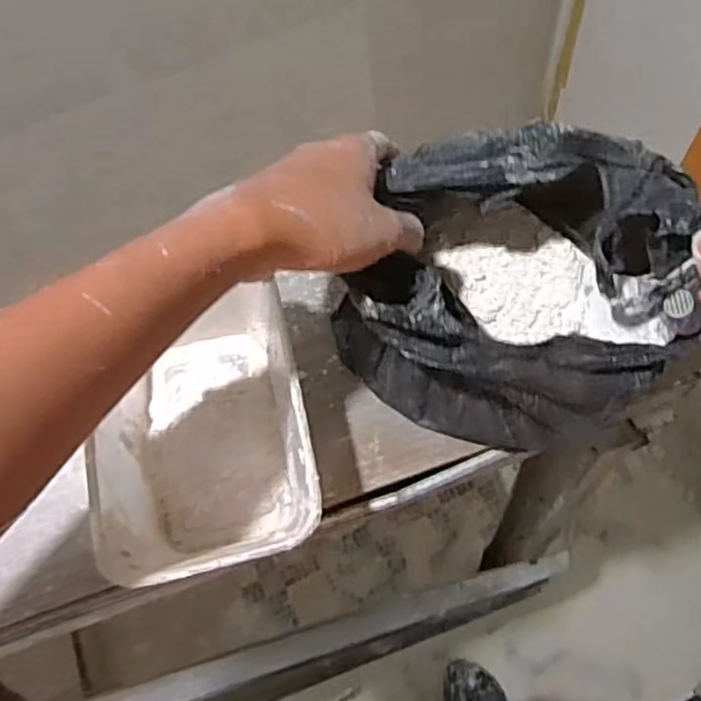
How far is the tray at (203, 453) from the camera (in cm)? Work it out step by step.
Edge pixels: (234, 287), (294, 548)
Actual span ≈ 16.5 cm
Apparent span = √((294 − 234)² + (548 − 287)²) = 268 px
Focal length ≈ 690 px
Depth = focal length × actual span / apparent span = 690 × 16.5 / 268 = 42.5 cm
